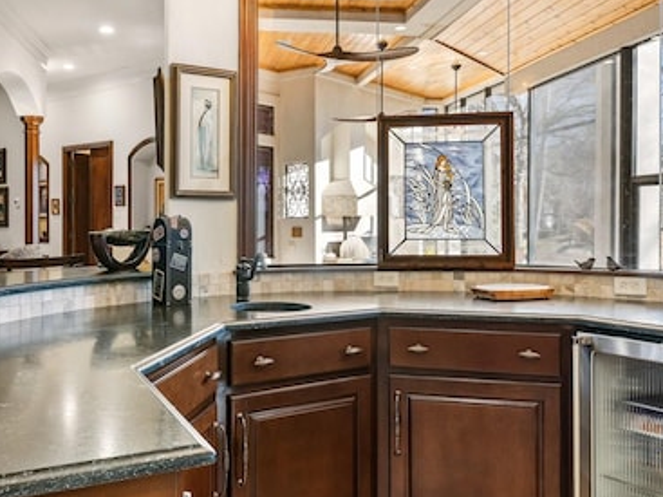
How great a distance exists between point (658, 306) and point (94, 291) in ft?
7.23

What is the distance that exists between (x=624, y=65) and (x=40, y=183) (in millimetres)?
7966

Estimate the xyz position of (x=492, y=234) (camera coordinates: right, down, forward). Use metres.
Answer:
(0.73, -0.07, 3.21)

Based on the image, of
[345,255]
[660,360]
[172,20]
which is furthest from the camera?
[345,255]

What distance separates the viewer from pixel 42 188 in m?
9.19

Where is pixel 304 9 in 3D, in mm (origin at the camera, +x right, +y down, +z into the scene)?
(-152, -1305, 3604)

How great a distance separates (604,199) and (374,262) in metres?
1.14

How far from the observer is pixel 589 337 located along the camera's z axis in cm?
246

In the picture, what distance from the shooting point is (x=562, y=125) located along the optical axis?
3.59 metres

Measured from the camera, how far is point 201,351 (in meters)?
2.03

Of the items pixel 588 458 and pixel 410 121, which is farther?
pixel 410 121

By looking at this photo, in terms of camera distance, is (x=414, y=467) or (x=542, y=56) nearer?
(x=414, y=467)

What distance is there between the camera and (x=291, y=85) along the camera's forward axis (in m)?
3.36

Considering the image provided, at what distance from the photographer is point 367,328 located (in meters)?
2.60

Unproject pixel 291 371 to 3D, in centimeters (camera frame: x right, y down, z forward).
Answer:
(-15, 43, 238)

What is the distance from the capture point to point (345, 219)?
10.9 ft

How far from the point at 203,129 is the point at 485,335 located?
1438 millimetres

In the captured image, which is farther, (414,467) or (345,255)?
(345,255)

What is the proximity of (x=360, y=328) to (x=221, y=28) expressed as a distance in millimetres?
1482

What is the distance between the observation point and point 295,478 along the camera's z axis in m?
2.41

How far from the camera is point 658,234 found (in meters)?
3.13

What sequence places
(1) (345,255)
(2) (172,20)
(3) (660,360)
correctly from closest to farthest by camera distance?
1. (3) (660,360)
2. (2) (172,20)
3. (1) (345,255)

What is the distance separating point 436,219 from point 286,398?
4.11ft
